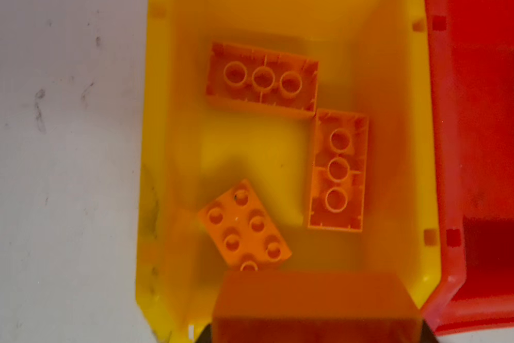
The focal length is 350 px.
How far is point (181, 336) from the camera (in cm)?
15.4
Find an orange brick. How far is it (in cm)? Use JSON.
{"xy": [316, 337], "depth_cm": 8.0}
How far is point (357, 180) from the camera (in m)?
0.20
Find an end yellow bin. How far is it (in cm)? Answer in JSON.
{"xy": [330, 3], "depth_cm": 18.5}
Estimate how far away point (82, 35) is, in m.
0.21
